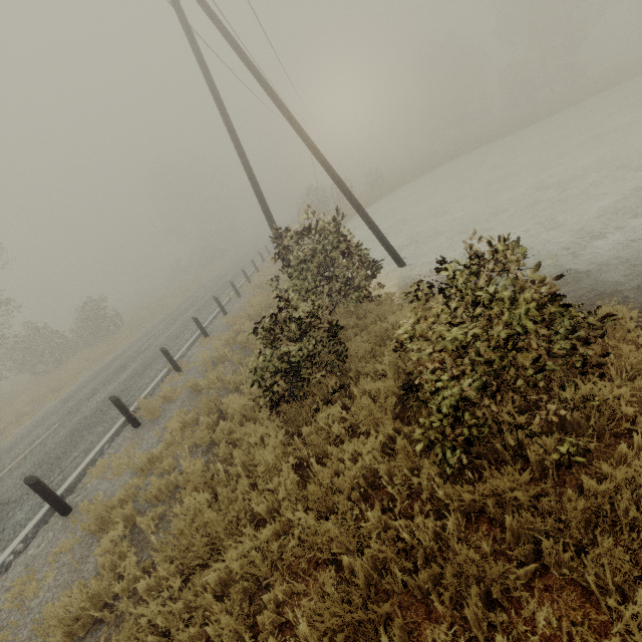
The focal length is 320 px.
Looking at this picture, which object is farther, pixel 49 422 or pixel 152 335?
pixel 152 335

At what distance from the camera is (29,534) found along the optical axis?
610cm

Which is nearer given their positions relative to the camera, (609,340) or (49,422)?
(609,340)

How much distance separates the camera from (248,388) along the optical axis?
24.2ft

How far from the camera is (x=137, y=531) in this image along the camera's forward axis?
5074 millimetres

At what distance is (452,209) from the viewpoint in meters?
16.1

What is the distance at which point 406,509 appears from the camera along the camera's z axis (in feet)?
12.2

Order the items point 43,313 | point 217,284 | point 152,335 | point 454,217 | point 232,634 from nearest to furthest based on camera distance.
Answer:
point 232,634 < point 454,217 < point 152,335 < point 217,284 < point 43,313

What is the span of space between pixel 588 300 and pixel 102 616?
27.6 ft

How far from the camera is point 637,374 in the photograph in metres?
3.83

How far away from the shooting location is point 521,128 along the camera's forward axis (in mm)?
31594

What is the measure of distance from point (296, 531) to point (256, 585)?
84cm

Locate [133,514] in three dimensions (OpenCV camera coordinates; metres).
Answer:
(-3.03, 3.13, 5.20)

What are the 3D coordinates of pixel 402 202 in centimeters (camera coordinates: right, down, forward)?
(635, -923, 2494)

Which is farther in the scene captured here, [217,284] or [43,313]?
[43,313]

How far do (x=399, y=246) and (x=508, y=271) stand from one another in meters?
11.3

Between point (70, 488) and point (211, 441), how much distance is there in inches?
138

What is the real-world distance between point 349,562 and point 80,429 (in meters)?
9.79

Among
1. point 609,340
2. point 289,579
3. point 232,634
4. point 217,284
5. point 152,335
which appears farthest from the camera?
point 217,284

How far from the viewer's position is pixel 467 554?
104 inches
